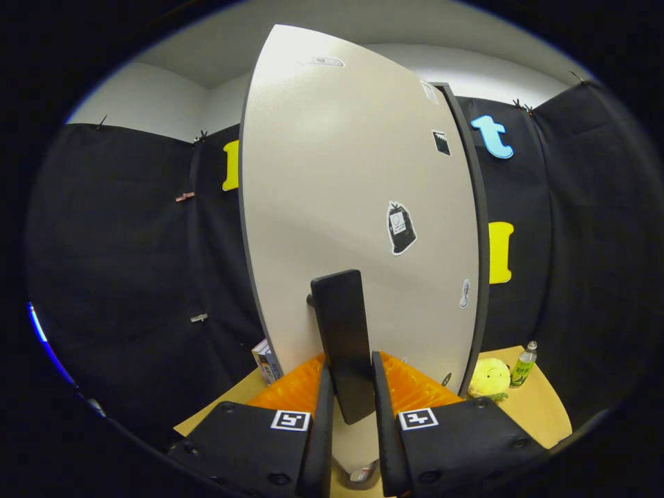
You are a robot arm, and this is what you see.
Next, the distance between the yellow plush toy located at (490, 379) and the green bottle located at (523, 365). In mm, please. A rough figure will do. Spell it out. one hundred twenty-five millimetres
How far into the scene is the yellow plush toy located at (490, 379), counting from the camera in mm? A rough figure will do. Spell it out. four hundred fifteen millimetres
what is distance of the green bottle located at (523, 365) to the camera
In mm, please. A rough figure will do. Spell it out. three hundred ninety-two millimetres
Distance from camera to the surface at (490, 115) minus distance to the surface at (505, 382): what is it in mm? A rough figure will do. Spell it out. two hundred ninety-six millimetres
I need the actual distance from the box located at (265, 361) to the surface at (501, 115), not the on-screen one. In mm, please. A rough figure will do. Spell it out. one thousand five hundred seventeen millimetres
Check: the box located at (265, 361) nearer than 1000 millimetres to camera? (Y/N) Y
